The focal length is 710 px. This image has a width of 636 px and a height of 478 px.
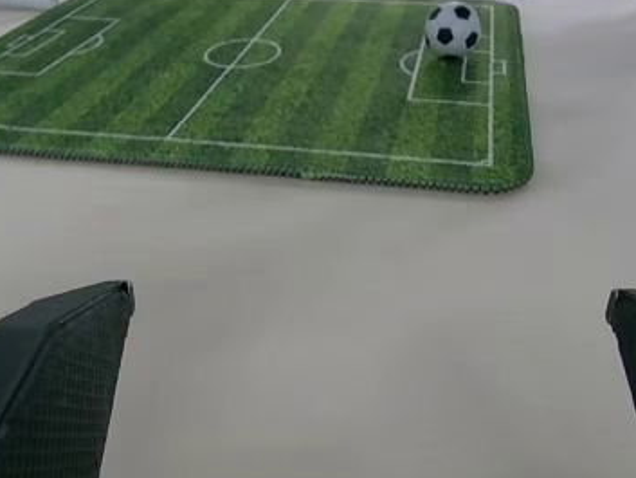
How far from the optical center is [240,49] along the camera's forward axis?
30.2cm

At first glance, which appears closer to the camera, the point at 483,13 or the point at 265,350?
the point at 265,350

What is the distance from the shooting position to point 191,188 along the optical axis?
208 mm

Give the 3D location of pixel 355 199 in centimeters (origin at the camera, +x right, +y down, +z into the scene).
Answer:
(1.1, -1.1, 20.1)

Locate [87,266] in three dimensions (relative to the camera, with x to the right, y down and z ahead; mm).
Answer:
(-57, 7, 177)

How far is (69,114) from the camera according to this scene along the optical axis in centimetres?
25.0

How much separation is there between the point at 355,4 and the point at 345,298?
0.762ft

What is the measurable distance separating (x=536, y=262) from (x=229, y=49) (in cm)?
17.9

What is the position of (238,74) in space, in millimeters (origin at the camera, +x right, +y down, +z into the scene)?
(-31, -63, 277)

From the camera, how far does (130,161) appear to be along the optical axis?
0.726 ft

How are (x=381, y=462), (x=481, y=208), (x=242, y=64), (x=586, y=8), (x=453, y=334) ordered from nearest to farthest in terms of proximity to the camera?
(x=381, y=462)
(x=453, y=334)
(x=481, y=208)
(x=242, y=64)
(x=586, y=8)

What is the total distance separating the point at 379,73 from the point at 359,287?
13.4 centimetres

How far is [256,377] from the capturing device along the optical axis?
13.9cm

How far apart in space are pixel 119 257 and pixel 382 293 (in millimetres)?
68

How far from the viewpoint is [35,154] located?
8.94 inches

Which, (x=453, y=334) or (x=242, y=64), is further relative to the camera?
(x=242, y=64)

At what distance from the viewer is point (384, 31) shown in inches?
12.54

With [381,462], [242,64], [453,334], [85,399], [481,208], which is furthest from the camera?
[242,64]

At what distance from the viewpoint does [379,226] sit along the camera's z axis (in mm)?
189

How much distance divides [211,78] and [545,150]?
127mm

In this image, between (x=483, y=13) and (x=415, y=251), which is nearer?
(x=415, y=251)

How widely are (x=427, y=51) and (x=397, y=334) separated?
6.96 inches

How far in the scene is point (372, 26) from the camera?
1.063 feet
